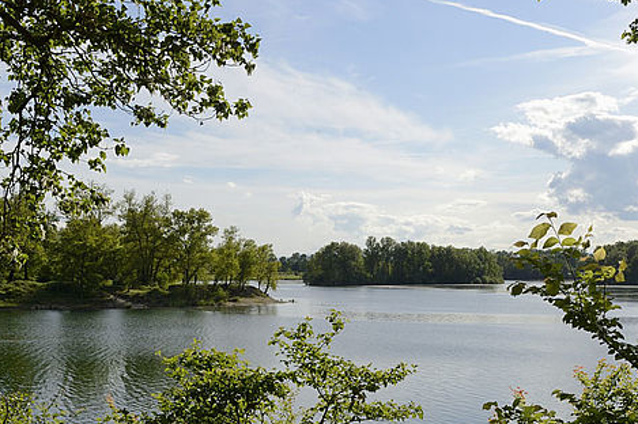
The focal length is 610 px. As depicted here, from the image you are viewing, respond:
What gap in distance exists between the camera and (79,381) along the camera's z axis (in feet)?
66.6

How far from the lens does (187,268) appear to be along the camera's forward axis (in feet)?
216

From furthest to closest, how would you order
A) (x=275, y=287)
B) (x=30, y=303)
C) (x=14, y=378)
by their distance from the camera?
(x=275, y=287), (x=30, y=303), (x=14, y=378)

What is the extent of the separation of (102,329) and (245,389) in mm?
34497

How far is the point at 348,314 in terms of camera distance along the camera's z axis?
52791 millimetres

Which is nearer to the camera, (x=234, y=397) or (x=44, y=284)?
(x=234, y=397)

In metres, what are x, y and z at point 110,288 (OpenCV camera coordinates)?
(-21.00, 7.93, 62.41)

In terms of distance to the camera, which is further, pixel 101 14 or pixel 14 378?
pixel 14 378

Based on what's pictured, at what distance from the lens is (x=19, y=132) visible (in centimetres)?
552

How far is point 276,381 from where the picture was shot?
17.6 ft

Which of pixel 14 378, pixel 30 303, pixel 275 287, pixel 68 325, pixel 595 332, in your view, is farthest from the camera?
pixel 275 287

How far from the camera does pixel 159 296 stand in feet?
202

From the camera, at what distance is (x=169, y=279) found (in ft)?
216

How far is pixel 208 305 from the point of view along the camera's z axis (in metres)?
62.0

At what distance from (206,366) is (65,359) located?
71.8ft

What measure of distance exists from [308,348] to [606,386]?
272cm

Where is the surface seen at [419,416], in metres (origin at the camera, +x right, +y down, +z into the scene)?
(1.00, 2.03, 5.86)

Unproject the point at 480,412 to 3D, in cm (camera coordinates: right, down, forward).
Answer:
(443, 551, 1617)

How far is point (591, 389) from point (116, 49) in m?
5.16

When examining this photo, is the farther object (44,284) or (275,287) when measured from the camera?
(275,287)

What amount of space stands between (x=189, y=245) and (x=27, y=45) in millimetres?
61247

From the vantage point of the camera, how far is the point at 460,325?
4339 cm

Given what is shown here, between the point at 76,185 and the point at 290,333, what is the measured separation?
96.4 inches
